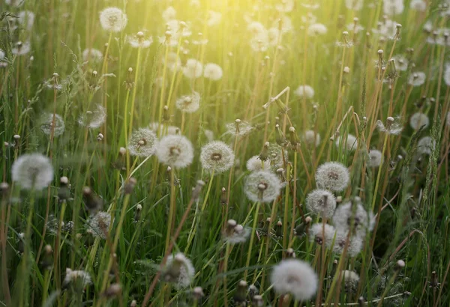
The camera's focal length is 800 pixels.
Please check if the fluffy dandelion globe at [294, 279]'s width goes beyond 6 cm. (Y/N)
N
